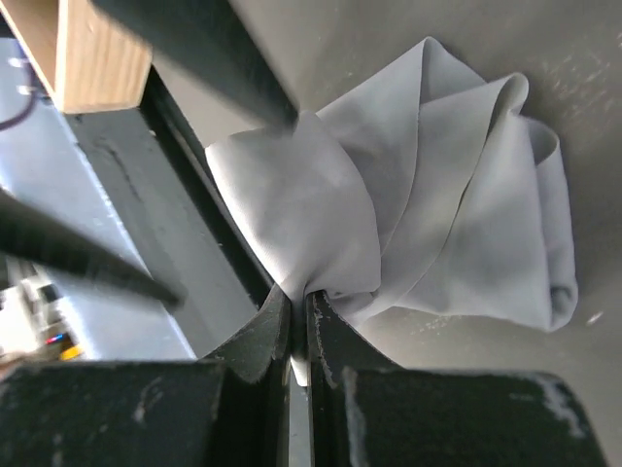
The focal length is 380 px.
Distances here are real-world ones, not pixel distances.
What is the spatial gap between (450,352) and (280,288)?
0.076 metres

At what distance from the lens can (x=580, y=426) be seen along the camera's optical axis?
3.1 centimetres

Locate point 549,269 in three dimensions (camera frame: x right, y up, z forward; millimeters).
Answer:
(74, -10, 117)

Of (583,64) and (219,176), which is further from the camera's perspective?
(219,176)

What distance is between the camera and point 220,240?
0.812 ft

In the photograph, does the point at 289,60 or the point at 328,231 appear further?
the point at 289,60

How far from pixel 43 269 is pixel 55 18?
0.265 metres

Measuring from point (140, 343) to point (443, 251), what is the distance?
14.80 inches

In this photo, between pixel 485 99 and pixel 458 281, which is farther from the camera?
pixel 458 281

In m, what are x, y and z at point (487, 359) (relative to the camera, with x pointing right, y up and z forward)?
(0.067, -0.046, 0.143)

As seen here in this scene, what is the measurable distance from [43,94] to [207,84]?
0.374 meters

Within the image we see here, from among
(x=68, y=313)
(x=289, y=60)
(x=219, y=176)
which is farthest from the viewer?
(x=68, y=313)

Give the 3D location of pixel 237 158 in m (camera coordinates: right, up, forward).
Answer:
(-0.023, 0.025, 0.121)

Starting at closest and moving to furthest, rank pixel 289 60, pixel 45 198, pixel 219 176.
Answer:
pixel 219 176 < pixel 289 60 < pixel 45 198

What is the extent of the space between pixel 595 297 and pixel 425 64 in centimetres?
8.8

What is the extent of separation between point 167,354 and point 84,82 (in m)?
0.248

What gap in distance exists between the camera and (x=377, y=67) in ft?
0.443

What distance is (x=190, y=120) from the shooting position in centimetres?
22.6

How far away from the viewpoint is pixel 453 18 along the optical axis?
113mm

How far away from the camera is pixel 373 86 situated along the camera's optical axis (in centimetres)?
13.5

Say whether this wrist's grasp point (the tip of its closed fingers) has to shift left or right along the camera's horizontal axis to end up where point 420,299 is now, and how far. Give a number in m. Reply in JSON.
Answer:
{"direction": "right", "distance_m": 0.046}

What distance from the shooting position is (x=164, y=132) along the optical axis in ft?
0.843

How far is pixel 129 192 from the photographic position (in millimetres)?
306

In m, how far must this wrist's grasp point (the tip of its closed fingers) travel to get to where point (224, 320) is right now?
0.136

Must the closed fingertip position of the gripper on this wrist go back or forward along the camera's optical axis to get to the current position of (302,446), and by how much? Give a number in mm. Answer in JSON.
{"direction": "forward", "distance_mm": 99}

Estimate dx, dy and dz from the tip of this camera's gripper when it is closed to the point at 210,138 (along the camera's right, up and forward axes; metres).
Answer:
(-0.054, 0.076, 0.068)

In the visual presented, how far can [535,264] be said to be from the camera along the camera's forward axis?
117 mm
